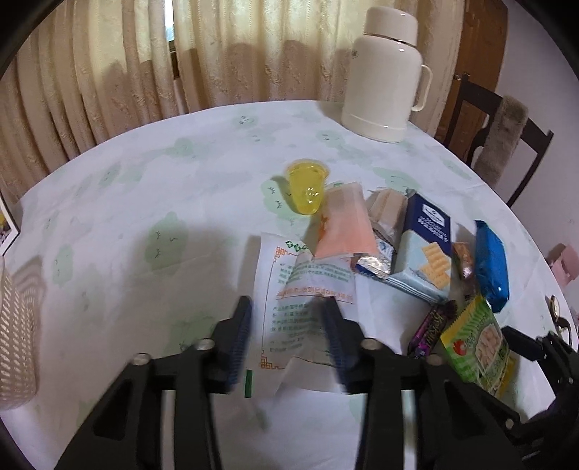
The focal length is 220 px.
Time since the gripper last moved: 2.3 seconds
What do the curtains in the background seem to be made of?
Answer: The curtains seem to be made of fabric.
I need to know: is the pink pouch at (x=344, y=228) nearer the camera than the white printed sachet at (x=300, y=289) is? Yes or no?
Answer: No.
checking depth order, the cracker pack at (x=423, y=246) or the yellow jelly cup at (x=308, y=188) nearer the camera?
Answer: cracker pack
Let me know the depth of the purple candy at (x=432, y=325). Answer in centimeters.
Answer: 12.9
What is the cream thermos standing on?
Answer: The cream thermos is standing on the table.
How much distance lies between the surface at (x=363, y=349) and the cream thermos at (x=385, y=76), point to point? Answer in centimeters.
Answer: 35.7
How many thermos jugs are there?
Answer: There is one thermos jug.
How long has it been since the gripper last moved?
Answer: 2.3 seconds
